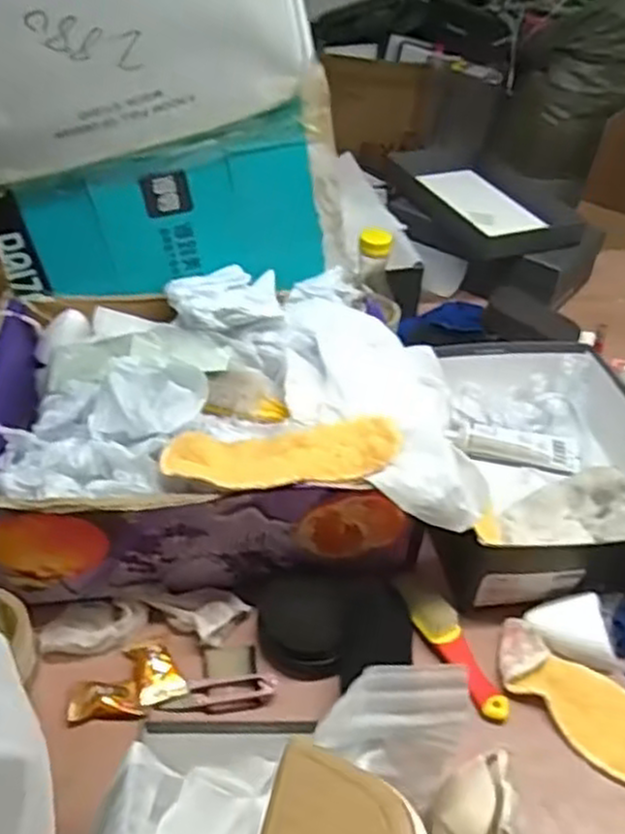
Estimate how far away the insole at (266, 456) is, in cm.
66.5
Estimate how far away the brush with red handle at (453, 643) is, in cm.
69.4
